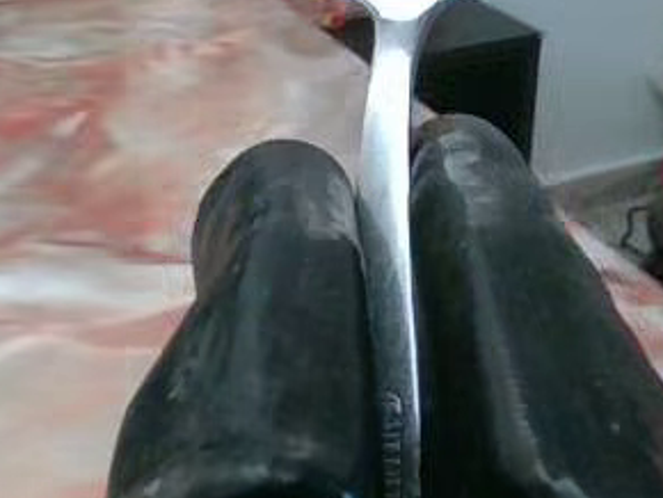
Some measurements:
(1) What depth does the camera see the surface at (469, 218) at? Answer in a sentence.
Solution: In this image, the depth of the surface at (469, 218) is roughly 7.7 centimeters.
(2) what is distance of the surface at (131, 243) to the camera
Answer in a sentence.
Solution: Relative to the camera, the surface at (131, 243) sits at a depth of 36.2 centimeters.
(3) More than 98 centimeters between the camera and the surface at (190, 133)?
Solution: No
